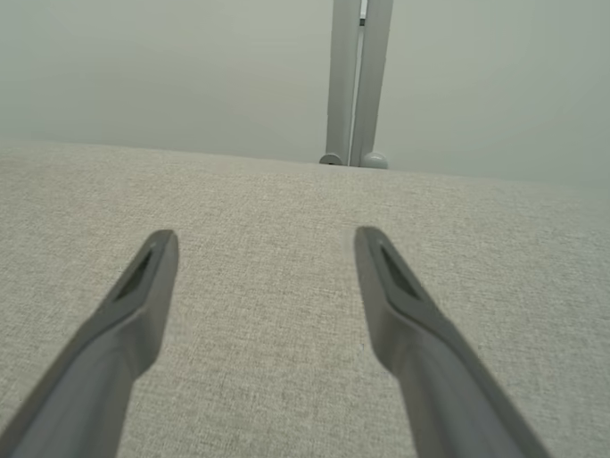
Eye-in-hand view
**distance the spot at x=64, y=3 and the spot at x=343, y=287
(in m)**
Best guess: 0.652 meters.

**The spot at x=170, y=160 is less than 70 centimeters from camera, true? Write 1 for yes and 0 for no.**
1

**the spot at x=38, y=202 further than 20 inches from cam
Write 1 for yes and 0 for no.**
0

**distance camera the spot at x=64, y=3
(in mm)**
Looks like 610 millimeters.

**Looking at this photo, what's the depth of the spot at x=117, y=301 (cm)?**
That's 8.1 centimeters.

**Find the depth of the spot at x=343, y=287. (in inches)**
That's 9.9 inches.

